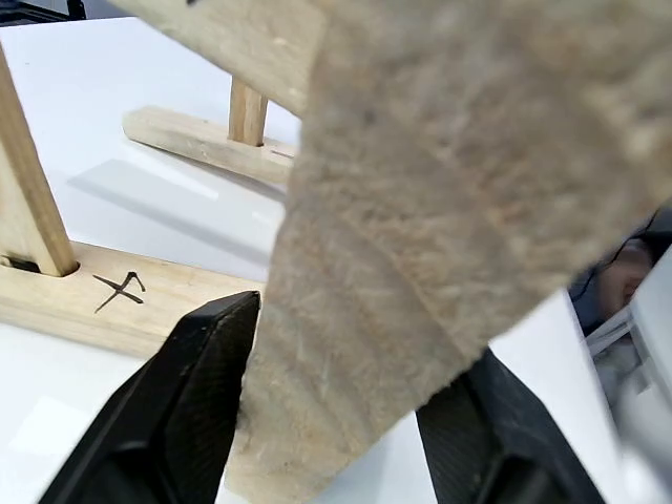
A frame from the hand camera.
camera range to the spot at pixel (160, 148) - 27.2cm.
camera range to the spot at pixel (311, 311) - 6.1cm.
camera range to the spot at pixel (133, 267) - 14.0cm.
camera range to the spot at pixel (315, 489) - 9.0cm.
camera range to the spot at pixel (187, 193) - 24.1cm.
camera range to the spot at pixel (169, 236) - 20.5cm.
